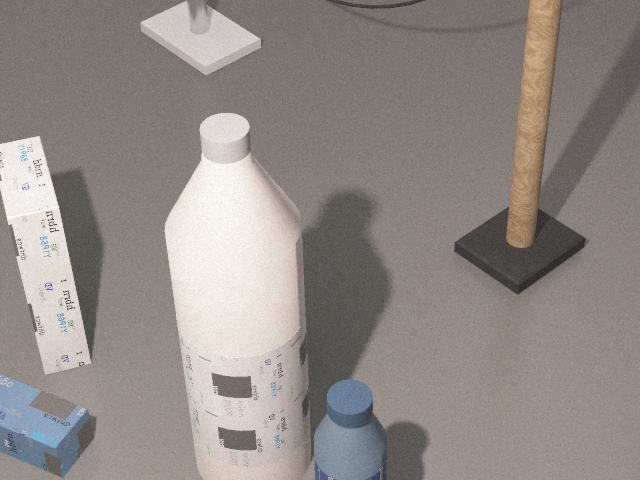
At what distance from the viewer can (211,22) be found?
1.41 metres

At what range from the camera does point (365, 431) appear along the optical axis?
0.85 meters

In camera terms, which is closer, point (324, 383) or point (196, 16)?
point (324, 383)

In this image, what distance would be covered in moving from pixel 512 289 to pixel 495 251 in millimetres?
40

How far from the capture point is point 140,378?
41.49 inches

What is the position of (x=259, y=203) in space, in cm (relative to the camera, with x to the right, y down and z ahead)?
(-3.7, -2.2, 80.3)

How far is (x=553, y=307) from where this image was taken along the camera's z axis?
110.3cm

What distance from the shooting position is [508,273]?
3.652ft

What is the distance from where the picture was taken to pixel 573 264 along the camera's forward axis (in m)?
1.14

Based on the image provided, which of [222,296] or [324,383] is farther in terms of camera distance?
[324,383]

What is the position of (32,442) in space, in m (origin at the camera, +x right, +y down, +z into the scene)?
(-0.213, 0.150, 0.967)

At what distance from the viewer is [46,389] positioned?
1047 mm

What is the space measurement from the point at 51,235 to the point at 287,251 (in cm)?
23.3

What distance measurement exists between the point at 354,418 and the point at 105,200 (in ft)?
1.53

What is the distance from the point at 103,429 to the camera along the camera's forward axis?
1015mm

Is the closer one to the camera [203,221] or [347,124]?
[203,221]

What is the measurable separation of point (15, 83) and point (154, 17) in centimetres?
17.0

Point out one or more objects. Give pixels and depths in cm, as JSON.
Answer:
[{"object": "bottle", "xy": [350, 436], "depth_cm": 85.1}]
